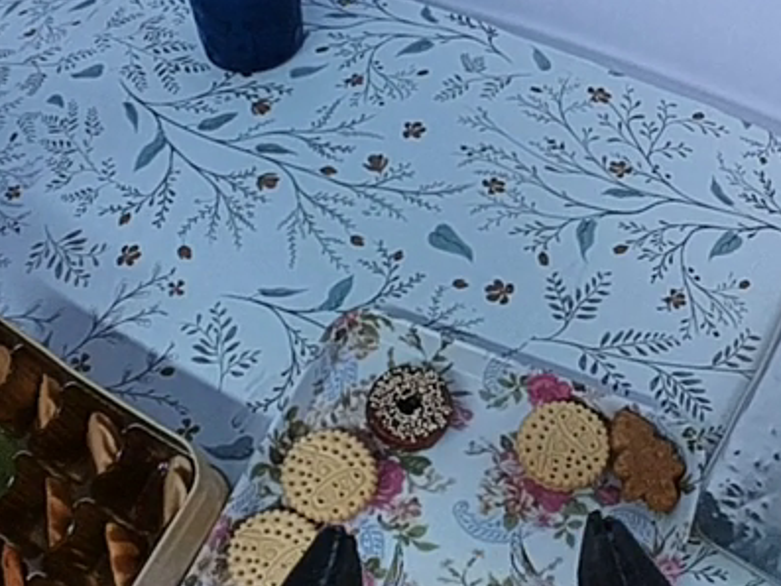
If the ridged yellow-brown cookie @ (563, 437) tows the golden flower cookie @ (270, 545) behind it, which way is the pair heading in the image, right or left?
right
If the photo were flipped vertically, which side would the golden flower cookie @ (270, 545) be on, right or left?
left
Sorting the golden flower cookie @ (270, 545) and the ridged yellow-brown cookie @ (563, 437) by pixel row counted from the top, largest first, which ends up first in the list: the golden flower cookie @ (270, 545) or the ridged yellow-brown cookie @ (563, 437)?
the golden flower cookie
